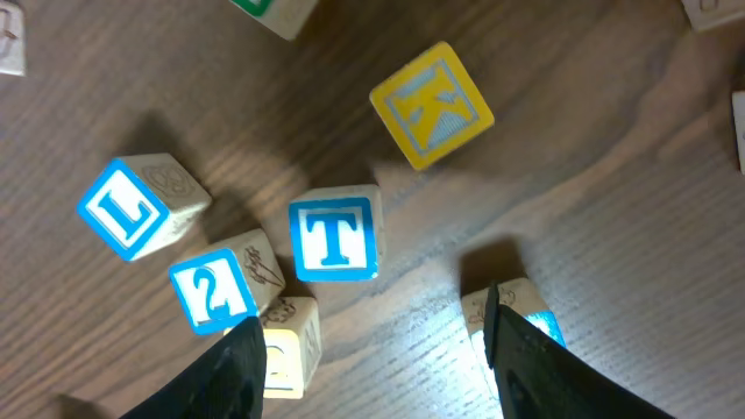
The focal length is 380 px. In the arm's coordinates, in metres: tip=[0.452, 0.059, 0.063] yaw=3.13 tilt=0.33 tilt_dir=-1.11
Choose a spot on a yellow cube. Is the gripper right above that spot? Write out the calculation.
Yellow cube: at (427, 100)
Where the gripper would land: (394, 265)
Offset right in the image ≈ 0.013 m
Offset up in the image ≈ 0.065 m
Image right, in the arm's axes = (cos(yaw), sin(yaw)) = (cos(3.13), sin(3.13)) = (-1.000, 0.012)
Image up, in the arm's axes = (-sin(yaw), cos(yaw)) = (-0.012, -1.000)
Move = offset right · image right + offset up · image up = 0.013 · (-1.000, 0.012) + 0.065 · (-0.012, -1.000) = (-0.014, -0.065) m
Target = tip + move = (0.452, 0.059) + (-0.014, -0.065) = (0.438, -0.006) m
Distance to move = √((-0.014)² + (-0.065)²) = 0.066 m
Lined up (within 0.02 m)? 0.066 ≥ 0.02, so no
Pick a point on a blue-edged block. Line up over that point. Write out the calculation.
Blue-edged block: at (338, 238)
Where the gripper would land: (394, 265)
Offset right in the image ≈ -0.017 m
Offset up in the image ≈ 0.019 m
Image right, in the arm's axes = (cos(yaw), sin(yaw)) = (cos(3.13), sin(3.13)) = (-1.000, 0.012)
Image up, in the arm's axes = (-sin(yaw), cos(yaw)) = (-0.012, -1.000)
Move = offset right · image right + offset up · image up = -0.017 · (-1.000, 0.012) + 0.019 · (-0.012, -1.000) = (0.017, -0.019) m
Target = tip + move = (0.452, 0.059) + (0.017, -0.019) = (0.469, 0.040) m
Distance to move = √(0.017² + (-0.019)²) = 0.025 m
Lined up already (within 0.02 m)? 0.025 ≥ 0.02, so no
